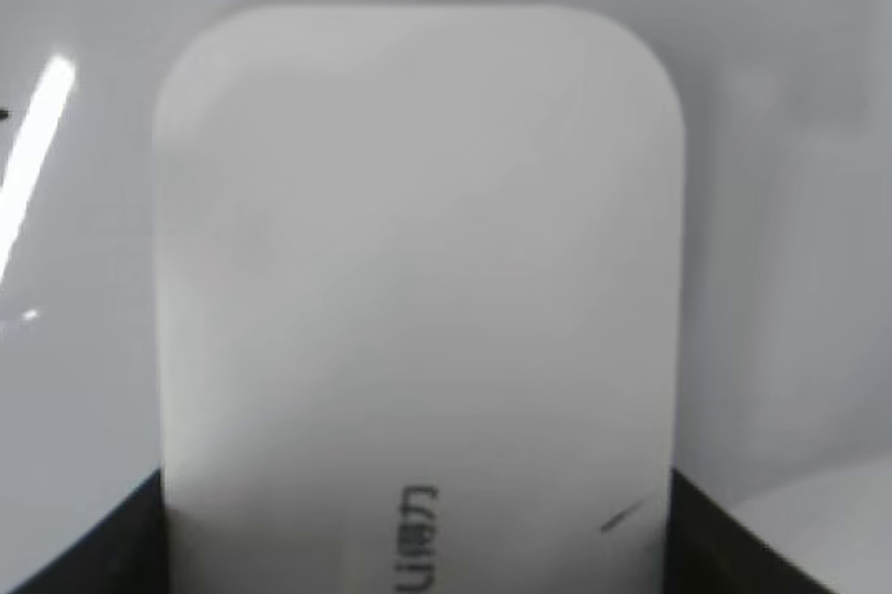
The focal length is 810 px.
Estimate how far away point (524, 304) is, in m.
0.094
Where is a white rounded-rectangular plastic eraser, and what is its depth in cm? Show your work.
Location: (418, 236)
Edges: (162, 385), (673, 385)
Span in the image = 673 - 162 = 511 px
Actual span ≈ 6.0 cm
Distance from the camera = focal length * actual span / span in the image = 810 * 6.0 / 511 = 9.5 cm
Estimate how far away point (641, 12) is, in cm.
11.5
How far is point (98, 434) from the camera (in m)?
0.142
